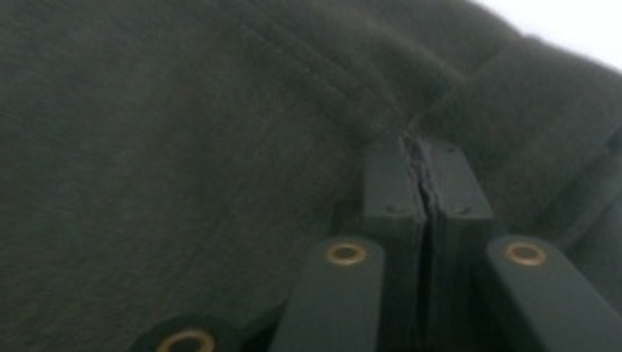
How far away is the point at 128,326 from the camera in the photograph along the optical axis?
12.2 cm

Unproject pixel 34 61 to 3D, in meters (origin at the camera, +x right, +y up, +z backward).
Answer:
(-0.096, 0.041, -0.179)

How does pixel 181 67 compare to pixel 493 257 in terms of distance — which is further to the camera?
pixel 181 67

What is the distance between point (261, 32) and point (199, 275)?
0.270ft

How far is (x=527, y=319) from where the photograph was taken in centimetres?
5.8

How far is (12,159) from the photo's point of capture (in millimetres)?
161

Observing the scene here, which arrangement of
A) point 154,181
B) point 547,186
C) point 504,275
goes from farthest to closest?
point 154,181 → point 547,186 → point 504,275

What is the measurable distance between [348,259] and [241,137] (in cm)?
8.8

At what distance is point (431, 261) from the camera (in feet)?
0.266

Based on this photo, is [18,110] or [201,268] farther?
[18,110]

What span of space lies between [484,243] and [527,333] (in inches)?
0.84

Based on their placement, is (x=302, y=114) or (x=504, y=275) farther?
(x=302, y=114)

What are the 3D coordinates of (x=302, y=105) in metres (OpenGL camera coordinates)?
(-0.002, 0.022, -0.152)

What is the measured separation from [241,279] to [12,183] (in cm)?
8.1

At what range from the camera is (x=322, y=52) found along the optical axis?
6.25 inches

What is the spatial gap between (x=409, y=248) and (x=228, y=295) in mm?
61

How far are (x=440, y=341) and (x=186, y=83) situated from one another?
12.1 centimetres

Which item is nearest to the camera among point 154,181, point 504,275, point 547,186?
point 504,275

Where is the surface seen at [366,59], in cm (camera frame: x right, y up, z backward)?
(1.8, 3.9, -15.7)

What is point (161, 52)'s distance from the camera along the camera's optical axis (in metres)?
0.171

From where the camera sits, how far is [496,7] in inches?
7.65

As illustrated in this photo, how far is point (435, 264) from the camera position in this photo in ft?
0.265

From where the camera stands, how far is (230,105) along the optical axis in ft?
0.523
